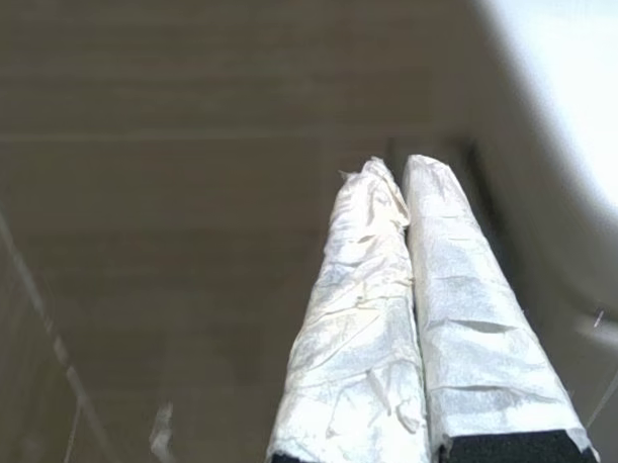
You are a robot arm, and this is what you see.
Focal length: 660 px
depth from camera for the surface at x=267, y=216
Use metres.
Roughly 0.487m from the viewpoint.
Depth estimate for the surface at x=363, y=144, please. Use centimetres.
It's 44.1cm away.
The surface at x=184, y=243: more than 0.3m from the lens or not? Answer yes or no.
Yes
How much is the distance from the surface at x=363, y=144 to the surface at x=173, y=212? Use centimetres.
The distance is about 14.8cm.
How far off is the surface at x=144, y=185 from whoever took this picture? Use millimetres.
458mm from the camera.
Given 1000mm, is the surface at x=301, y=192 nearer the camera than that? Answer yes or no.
Yes
